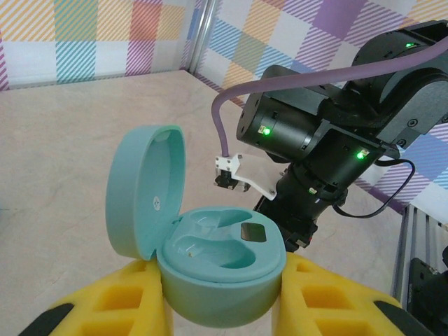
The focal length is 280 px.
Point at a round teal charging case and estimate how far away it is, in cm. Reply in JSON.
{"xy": [221, 255], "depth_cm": 8.5}
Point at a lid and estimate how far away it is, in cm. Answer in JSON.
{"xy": [147, 175], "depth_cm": 8.8}
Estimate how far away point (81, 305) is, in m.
0.061
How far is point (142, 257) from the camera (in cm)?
7.4
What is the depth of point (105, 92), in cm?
59.2
